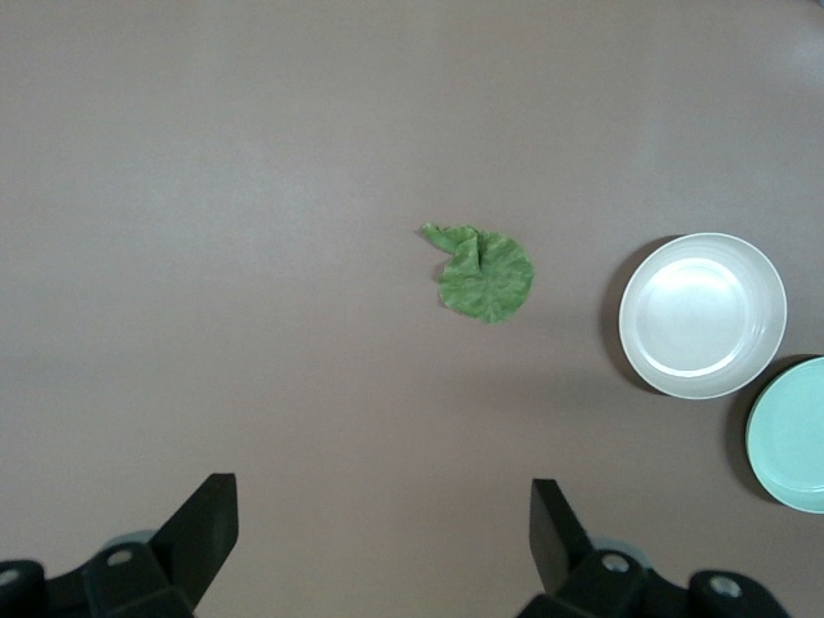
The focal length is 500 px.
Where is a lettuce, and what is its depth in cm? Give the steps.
Position in the image: (486, 273)
Opposite edges: (461, 314), (483, 231)
Apparent size = sqrt((483 - 461)^2 + (314 - 231)^2) = 86 px
True size ≈ 10.2 cm
Distance = focal length * true size / apparent size = 500 * 10.2 / 86 = 59.3 cm
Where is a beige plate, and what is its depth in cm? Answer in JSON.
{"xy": [702, 316], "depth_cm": 60.0}
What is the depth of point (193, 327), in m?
0.606
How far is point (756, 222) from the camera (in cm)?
59.4
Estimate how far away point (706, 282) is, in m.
0.597
